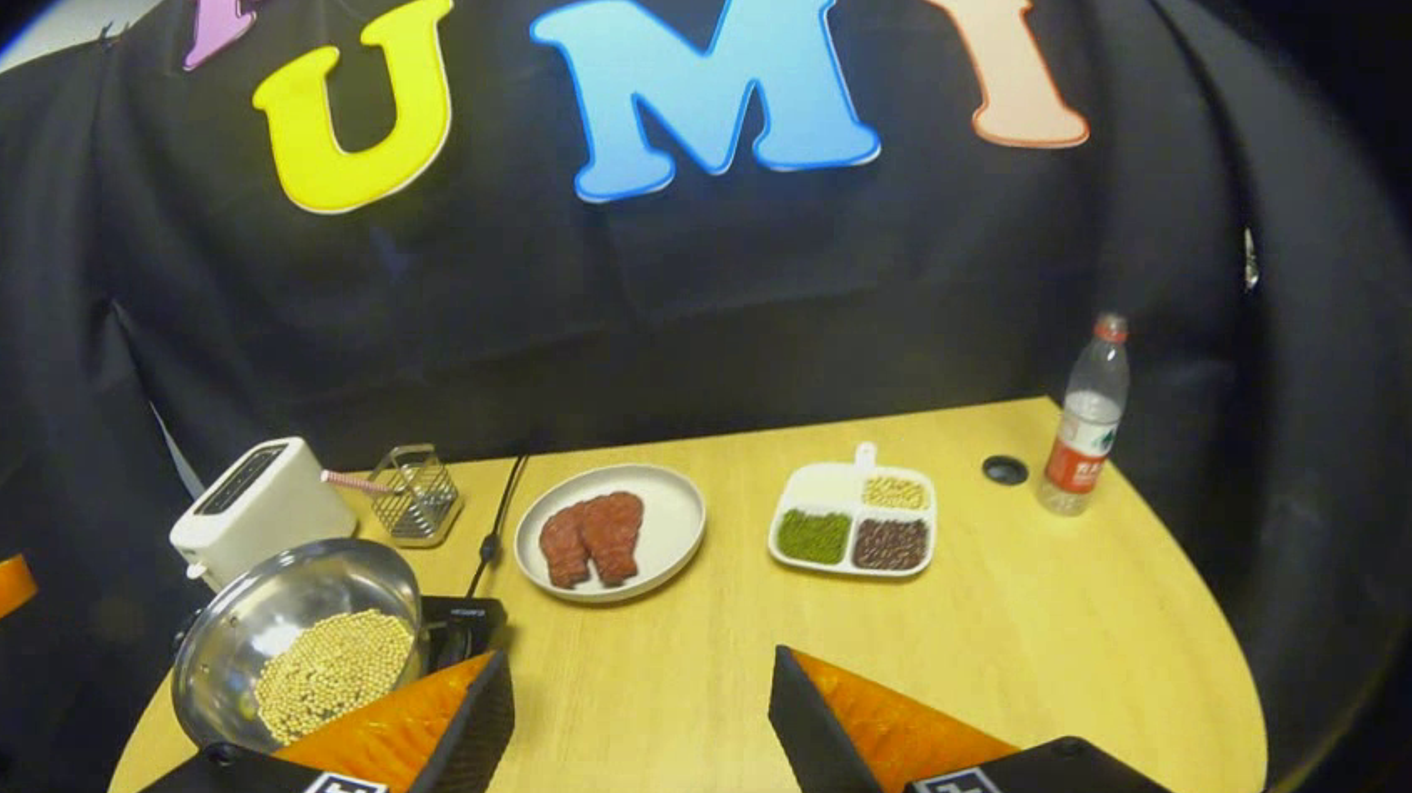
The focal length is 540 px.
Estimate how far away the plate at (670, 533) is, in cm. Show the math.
True span ≈ 20.4 cm
Opposite edges: (515, 533), (702, 533)
Span in the image = 702 - 515 = 187 px
Depth = focal length × true span / span in the image = 540 × 20.4 / 187 = 58.9 cm
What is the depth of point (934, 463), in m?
0.549
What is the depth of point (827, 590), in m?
0.435
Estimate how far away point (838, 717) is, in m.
0.101
